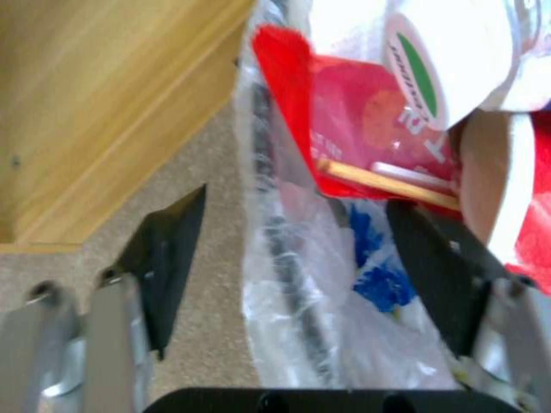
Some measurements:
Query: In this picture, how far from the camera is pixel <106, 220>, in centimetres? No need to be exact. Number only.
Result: 41
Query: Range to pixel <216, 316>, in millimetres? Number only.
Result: 381
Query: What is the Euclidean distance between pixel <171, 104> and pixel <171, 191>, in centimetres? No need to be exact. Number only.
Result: 11
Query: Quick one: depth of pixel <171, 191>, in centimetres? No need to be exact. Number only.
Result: 40
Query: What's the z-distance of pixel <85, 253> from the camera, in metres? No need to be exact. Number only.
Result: 0.41
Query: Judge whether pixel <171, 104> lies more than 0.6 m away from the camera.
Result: No.
